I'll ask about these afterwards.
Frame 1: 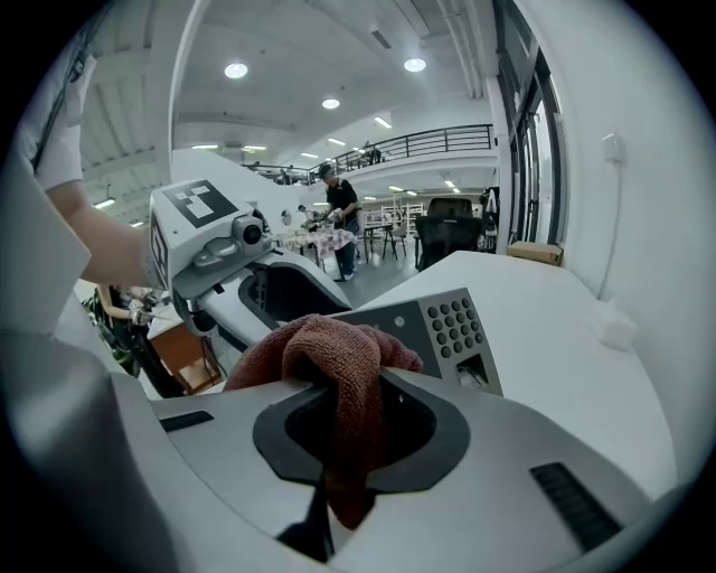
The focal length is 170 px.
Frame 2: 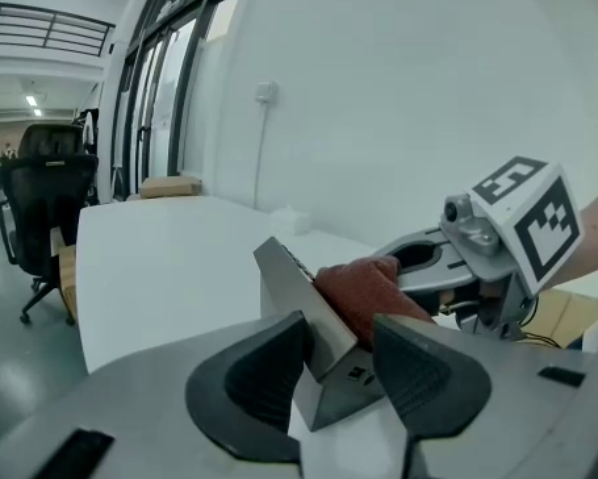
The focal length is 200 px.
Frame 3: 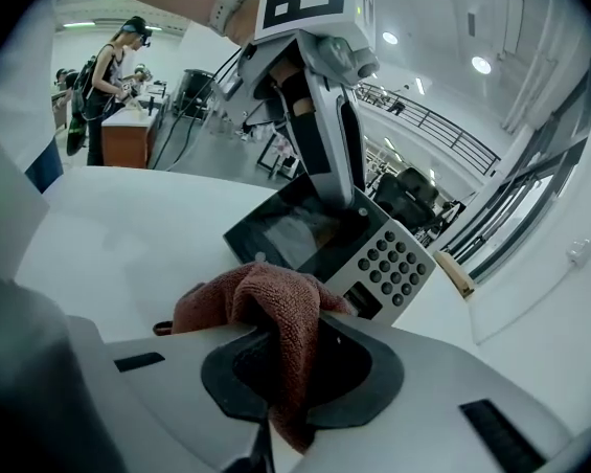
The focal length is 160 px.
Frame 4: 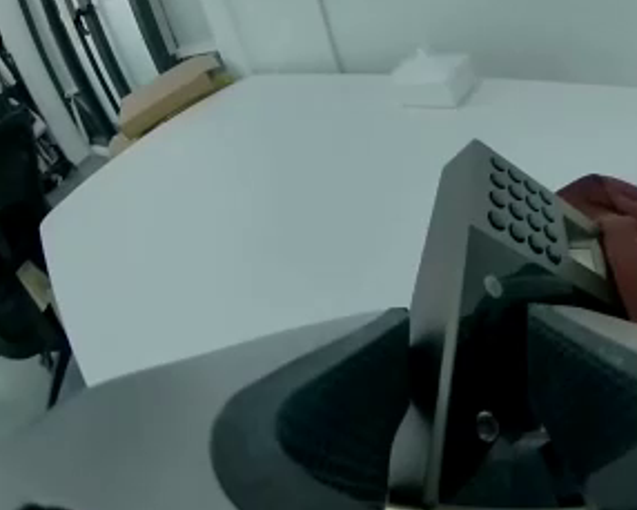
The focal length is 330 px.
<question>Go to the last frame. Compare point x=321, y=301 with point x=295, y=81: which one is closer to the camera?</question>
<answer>point x=321, y=301</answer>
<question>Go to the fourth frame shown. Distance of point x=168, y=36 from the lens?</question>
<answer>143.5 cm</answer>
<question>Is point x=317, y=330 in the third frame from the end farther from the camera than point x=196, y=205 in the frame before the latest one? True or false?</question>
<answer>false</answer>
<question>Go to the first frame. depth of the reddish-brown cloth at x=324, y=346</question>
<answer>8.4 cm</answer>
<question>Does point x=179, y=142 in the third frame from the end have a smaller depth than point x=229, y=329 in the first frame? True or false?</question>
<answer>false</answer>
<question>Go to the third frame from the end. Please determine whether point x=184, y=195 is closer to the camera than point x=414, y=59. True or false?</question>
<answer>false</answer>
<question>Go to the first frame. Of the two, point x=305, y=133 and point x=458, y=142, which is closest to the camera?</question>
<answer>point x=458, y=142</answer>
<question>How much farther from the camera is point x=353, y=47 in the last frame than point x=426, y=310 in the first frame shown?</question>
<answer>45.9 cm</answer>
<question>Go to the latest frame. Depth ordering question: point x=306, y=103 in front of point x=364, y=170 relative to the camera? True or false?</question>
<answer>false</answer>
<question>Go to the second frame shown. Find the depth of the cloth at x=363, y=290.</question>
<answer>12.0 cm</answer>
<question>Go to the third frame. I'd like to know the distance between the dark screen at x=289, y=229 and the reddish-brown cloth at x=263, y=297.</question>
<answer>6.3 cm</answer>
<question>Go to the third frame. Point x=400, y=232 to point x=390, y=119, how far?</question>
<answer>523.0 cm</answer>
